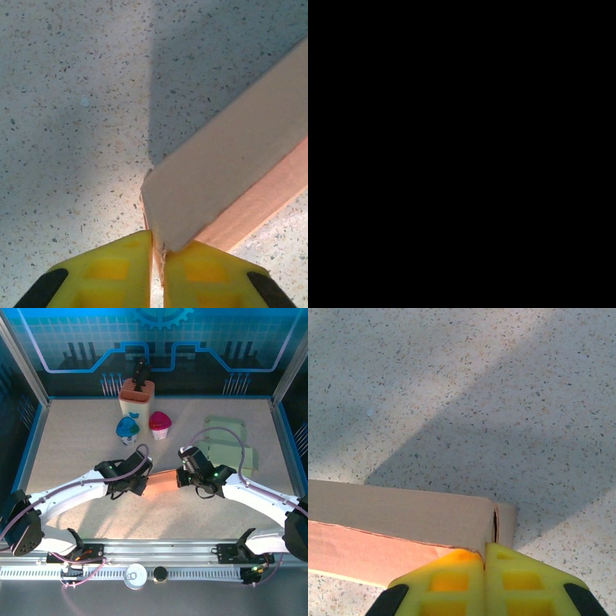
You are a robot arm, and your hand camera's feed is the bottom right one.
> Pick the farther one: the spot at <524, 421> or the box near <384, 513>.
The spot at <524, 421>, I'd say.
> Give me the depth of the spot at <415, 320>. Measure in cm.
I'd estimate 27 centimeters.
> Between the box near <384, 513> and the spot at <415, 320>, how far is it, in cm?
I get 24 centimeters.
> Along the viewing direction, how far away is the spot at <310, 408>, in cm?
The camera is 28 centimeters from the spot at <310, 408>.
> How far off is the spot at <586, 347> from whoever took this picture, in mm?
Depth: 217 millimeters.
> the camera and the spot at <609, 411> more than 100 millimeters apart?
Yes
